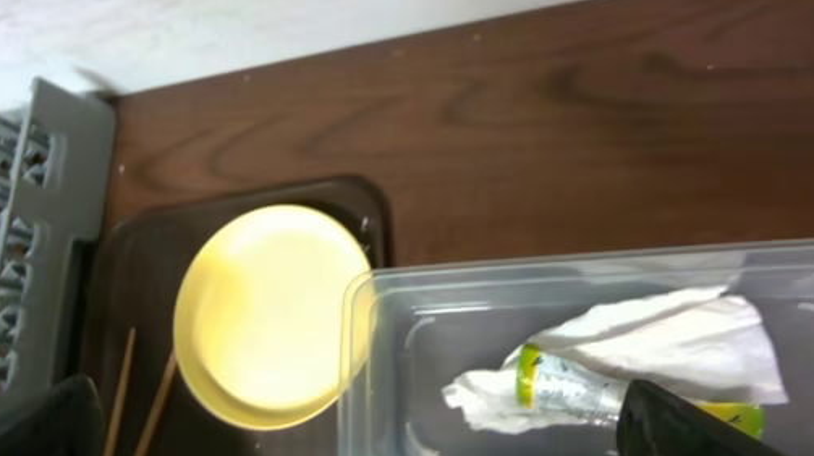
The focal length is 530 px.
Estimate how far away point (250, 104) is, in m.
0.542
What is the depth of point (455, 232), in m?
0.429
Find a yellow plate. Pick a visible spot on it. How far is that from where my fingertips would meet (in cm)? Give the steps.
Where the fingertips would meet: pixel (352, 425), depth ≈ 9.5 cm
Yellow plate: pixel (258, 308), depth ≈ 46.0 cm
Ahead = object depth − fingertip depth = 46.0 − 9.5 = 36.5 cm
Right of the fingertips ≈ -8.3 cm
Down from the fingertips ≈ 3.2 cm
Distance = √(ahead² + right² + down²) = √(36.5² + (-8.3)² + 3.2²) = 37.6 cm
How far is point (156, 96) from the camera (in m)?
0.592
